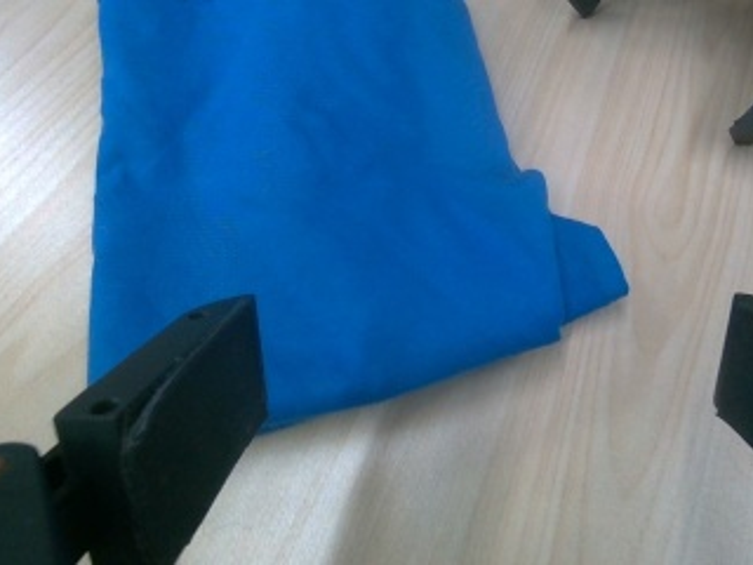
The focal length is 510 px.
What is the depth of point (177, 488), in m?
0.067
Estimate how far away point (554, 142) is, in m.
0.203
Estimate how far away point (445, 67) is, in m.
0.199
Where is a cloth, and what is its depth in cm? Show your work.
Location: (318, 198)
Opposite edges: (95, 216), (563, 216)
Span in pixels = 563 - 95 = 468 px
Actual span ≈ 15.7 cm
Distance = focal length × actual span / span in pixels = 510 × 15.7 / 468 = 17.1 cm
